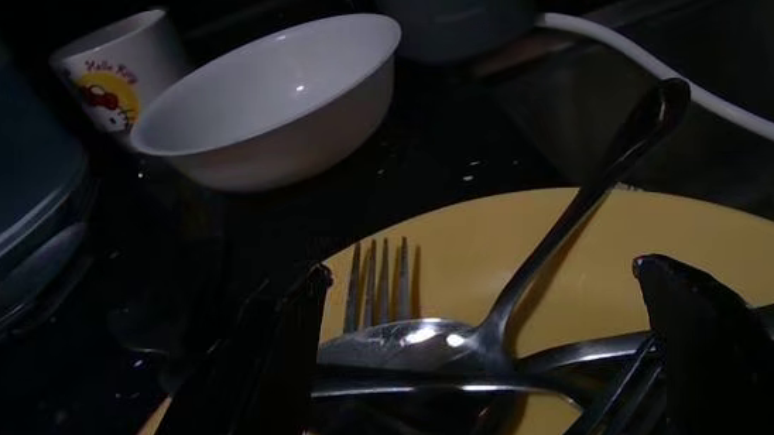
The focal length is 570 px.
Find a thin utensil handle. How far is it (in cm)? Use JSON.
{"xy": [656, 116], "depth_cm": 20.5}
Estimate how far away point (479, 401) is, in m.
0.144
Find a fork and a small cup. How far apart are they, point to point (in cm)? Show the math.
Fork: pixel (376, 307), depth ≈ 18.7 cm
Small cup: pixel (119, 67), depth ≈ 36.1 cm
Difference across the image ≈ 21.7 cm
Depth difference = 36.1 − 18.7 = 17.4 cm
Straight-line distance = √(difference across the image² + depth difference²) = √(21.7² + 17.4²) = 27.8 cm
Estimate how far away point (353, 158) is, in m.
0.296
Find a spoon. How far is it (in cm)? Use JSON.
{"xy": [427, 345], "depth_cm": 16.0}
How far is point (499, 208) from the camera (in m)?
0.199
